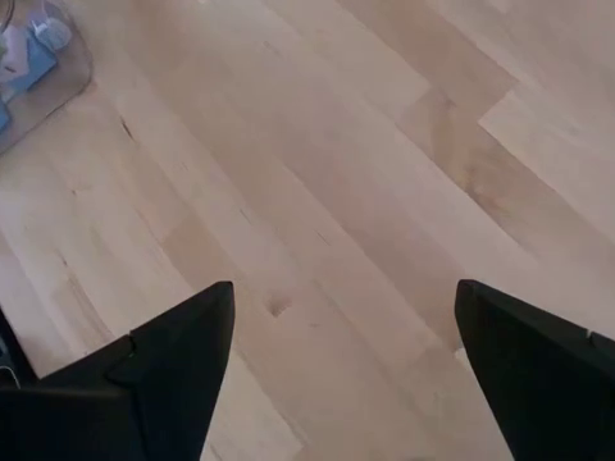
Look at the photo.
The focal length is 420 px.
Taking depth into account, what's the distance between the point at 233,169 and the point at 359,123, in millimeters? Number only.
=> 124
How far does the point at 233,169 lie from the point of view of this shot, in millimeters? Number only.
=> 393
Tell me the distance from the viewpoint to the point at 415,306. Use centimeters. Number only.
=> 33.1
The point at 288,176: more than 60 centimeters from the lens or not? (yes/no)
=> No
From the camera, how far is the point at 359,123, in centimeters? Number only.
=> 36.6
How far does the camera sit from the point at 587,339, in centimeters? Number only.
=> 7.1
